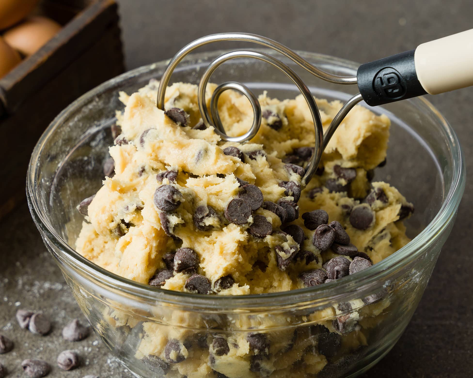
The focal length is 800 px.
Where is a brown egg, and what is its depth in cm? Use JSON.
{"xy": [31, 34], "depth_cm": 67.1}
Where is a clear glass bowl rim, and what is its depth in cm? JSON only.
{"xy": [248, 300], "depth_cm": 38.5}
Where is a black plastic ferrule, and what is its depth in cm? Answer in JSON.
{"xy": [389, 79], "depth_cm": 40.5}
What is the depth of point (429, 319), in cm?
52.1
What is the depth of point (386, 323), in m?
0.444
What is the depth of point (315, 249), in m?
0.445
